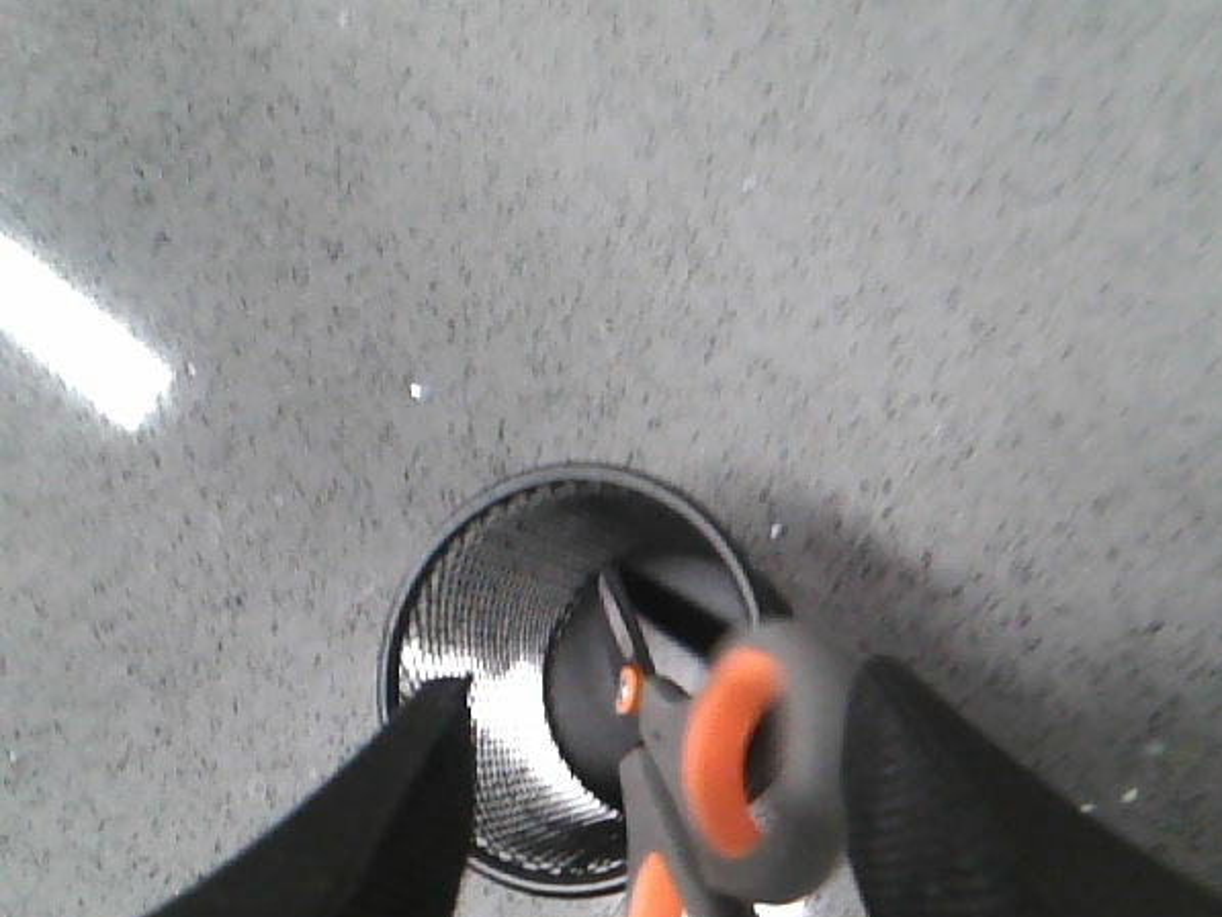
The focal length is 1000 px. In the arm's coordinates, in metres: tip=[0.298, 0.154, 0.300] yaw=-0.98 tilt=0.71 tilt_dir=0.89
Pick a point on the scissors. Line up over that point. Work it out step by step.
Scissors: pixel (717, 848)
Where the gripper would land: (728, 749)
Gap right in the image ≈ -0.002 m
Gap up in the image ≈ -0.014 m
Image right, in the arm's axes = (cos(yaw), sin(yaw)) = (cos(-0.98), sin(-0.98)) = (0.557, -0.830)
Image up, in the arm's axes = (-sin(yaw), cos(yaw)) = (0.830, 0.557)
Move = gap right × image right + gap up × image up = -0.002 × (0.557, -0.830) + (-0.014) × (0.830, 0.557) = (-0.013, -0.006) m
New position = tip + move = (0.298, 0.154) + (-0.013, -0.006) = (0.285, 0.148) m
Distance to move = √((-0.013)² + (-0.006)²) = 0.014 m
Lined up before the move (within 0.02 m)? 0.014 < 0.02, so yes
